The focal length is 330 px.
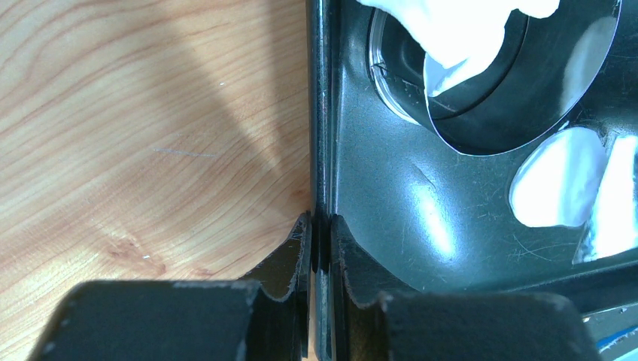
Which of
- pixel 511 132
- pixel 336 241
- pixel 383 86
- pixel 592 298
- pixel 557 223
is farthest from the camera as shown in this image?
pixel 592 298

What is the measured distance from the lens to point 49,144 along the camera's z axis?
0.11 meters

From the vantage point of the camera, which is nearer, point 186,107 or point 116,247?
point 186,107

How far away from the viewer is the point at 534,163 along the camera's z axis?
0.550 feet

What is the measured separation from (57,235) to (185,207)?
50 millimetres

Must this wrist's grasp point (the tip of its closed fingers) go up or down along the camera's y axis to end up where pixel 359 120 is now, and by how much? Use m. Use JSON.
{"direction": "up", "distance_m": 0.043}

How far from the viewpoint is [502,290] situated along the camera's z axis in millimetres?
221

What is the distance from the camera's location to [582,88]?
0.486ft

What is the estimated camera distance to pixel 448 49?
4.37 inches

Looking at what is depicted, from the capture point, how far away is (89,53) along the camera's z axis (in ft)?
0.33

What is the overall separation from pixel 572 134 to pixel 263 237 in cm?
16.4

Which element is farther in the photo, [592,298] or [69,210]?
[592,298]

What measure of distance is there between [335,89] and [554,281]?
0.22m

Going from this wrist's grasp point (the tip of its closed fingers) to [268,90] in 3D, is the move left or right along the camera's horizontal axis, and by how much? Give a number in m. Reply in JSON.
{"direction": "left", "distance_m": 0.019}

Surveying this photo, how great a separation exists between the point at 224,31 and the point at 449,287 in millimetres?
189

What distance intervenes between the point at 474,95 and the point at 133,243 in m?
0.16

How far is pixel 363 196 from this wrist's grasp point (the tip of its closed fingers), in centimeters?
2.3

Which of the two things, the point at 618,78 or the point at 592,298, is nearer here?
the point at 618,78

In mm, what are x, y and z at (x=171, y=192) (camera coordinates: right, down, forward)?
(-61, 3, 130)

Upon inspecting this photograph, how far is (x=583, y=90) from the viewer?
149 mm

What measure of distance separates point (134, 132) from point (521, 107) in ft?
0.53

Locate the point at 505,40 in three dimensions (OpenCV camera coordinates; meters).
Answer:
(0.073, -0.058, 0.130)

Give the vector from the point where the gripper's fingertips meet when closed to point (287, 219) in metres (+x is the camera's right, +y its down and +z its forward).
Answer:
(-0.016, -0.001, 0.002)

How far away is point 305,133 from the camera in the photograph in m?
0.13

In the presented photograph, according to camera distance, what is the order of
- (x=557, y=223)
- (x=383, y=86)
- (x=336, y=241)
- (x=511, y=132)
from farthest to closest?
(x=557, y=223) → (x=511, y=132) → (x=383, y=86) → (x=336, y=241)

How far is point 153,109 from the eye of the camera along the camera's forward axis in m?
0.11

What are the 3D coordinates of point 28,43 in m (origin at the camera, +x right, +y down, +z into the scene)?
(-0.087, -0.041, 0.095)
